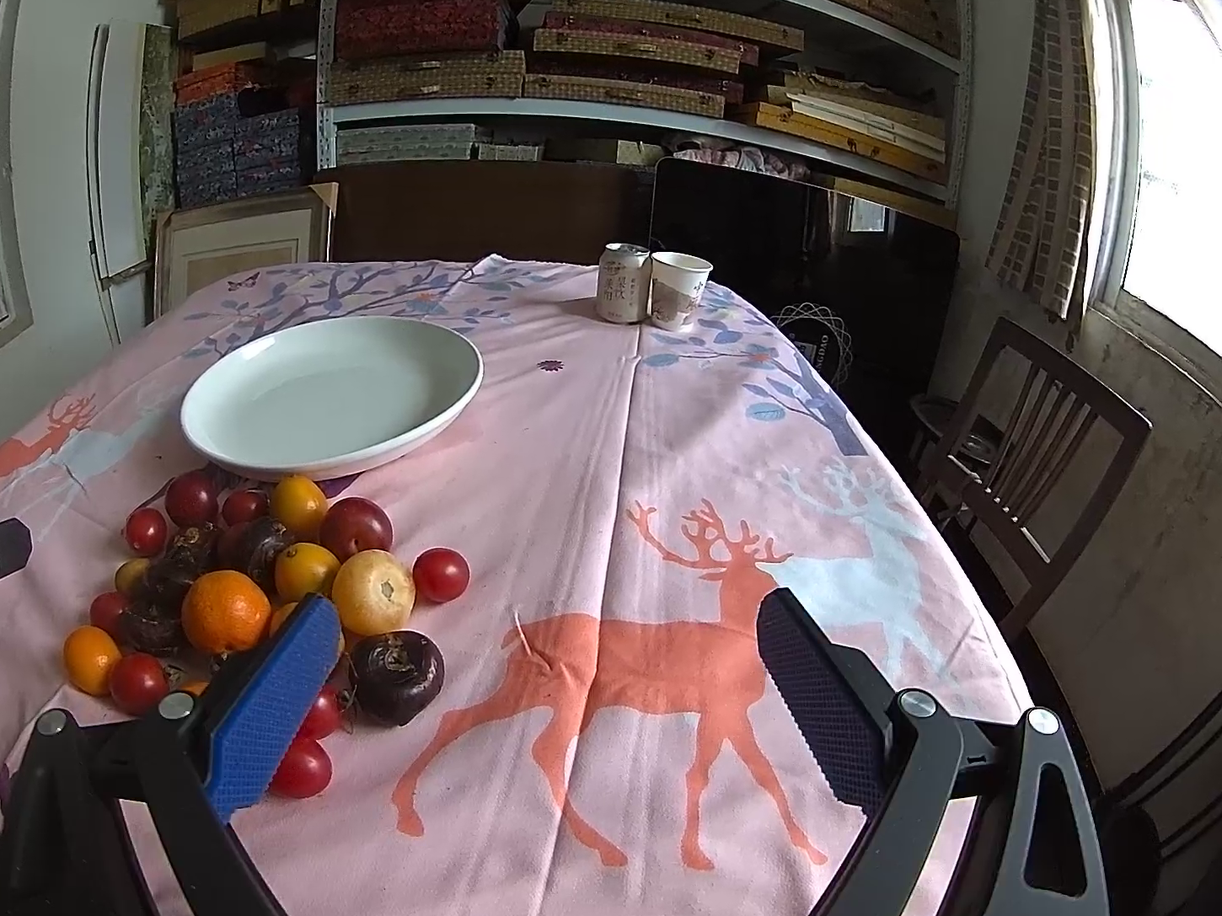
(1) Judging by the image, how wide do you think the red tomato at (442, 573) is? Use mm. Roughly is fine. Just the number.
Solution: 29
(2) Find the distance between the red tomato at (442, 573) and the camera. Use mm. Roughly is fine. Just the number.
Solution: 252
